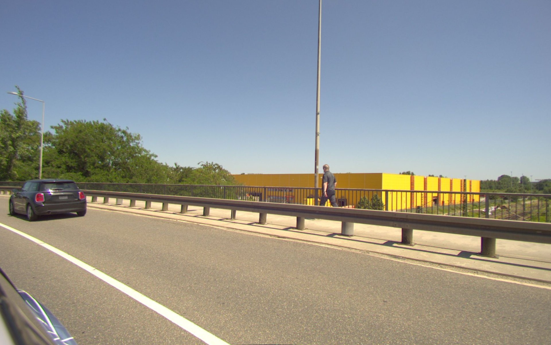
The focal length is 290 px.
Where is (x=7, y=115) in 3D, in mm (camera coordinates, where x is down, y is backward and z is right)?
(-5845, -30552, -28161)

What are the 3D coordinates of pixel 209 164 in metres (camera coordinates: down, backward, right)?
(-1.28, -50.79, -11.05)

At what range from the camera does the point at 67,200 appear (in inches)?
377

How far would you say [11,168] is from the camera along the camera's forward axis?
31938mm

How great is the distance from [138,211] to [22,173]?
3875 cm

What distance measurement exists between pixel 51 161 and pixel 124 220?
26.4 meters

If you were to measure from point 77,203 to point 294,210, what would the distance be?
24.9 ft

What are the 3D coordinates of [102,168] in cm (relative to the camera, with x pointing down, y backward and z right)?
(-29, -3126, -1837)

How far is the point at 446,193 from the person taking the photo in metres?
7.76

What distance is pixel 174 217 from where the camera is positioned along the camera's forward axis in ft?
32.8

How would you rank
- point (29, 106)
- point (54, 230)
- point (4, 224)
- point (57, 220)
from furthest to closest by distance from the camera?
point (29, 106), point (57, 220), point (4, 224), point (54, 230)

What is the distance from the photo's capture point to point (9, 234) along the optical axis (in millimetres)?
7453

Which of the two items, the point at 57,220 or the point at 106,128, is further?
the point at 106,128

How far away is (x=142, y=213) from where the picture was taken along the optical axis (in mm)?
11142

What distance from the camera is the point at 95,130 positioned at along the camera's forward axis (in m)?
32.2

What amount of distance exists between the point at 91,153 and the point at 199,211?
24.7m

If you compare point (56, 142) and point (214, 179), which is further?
point (214, 179)

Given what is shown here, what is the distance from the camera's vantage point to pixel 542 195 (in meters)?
6.51

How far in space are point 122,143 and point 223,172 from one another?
58.2 feet

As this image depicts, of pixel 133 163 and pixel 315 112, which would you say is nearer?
pixel 315 112

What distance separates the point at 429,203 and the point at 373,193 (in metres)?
1.56

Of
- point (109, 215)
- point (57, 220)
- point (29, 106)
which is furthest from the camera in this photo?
point (29, 106)

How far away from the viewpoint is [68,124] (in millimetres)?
37823
